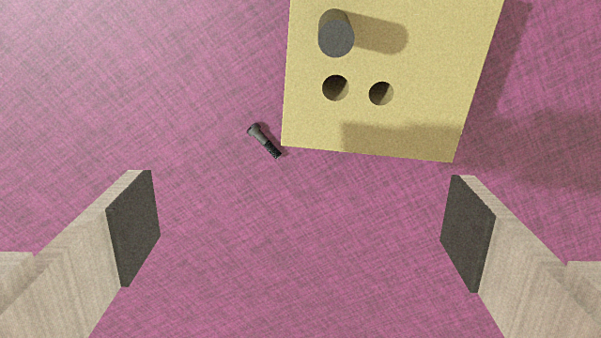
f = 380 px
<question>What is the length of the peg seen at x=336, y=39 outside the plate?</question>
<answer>1.1 inches</answer>
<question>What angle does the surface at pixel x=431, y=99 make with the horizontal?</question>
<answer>0 degrees</answer>
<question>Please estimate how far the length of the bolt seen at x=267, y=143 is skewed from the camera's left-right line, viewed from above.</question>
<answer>51 degrees</answer>
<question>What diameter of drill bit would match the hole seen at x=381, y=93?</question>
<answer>0.4 inches</answer>
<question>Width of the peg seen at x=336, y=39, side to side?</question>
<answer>0.5 inches</answer>
